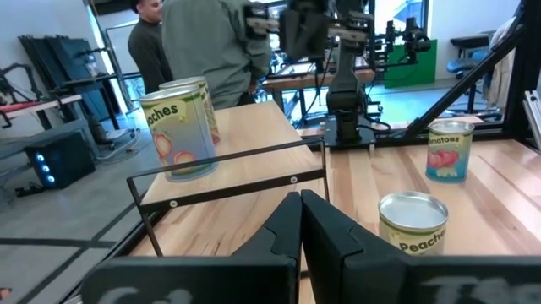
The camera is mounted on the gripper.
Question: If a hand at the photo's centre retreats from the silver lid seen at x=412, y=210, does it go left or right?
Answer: left

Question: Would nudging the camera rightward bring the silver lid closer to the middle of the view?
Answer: yes

